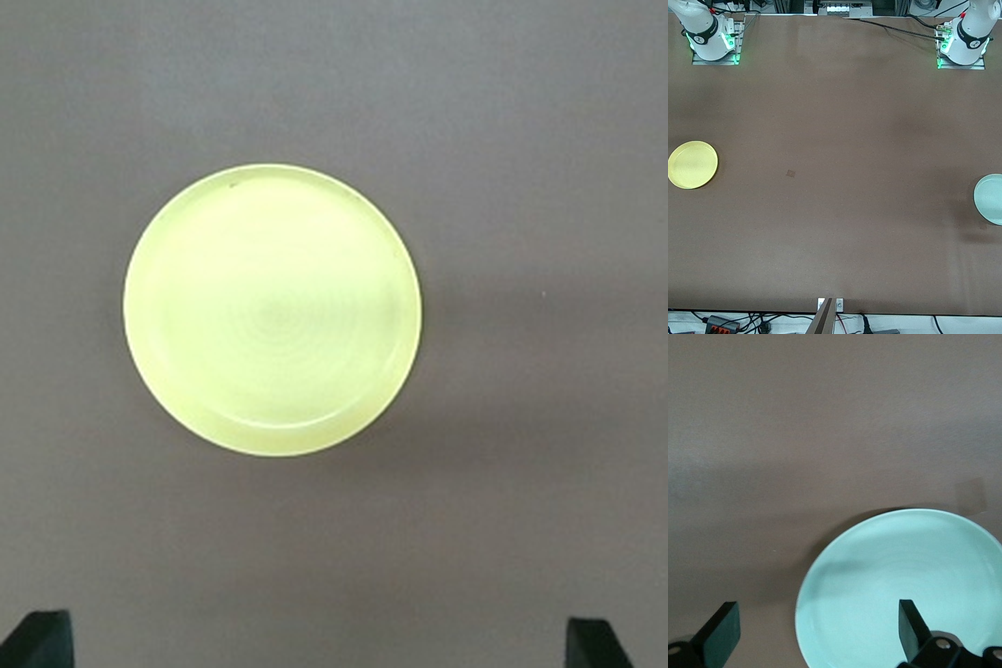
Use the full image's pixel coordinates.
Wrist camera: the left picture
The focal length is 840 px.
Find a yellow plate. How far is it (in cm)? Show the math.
Location: (273, 311)
Endpoints: (123, 311), (423, 311)
Size in pixels = 423 - 123 = 300 px
Actual size ≈ 18.9 cm
Depth = focal length × actual size / size in pixels = 840 × 18.9 / 300 = 52.9 cm
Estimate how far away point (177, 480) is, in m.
0.565
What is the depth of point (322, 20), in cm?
50.5
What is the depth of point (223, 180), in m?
0.519
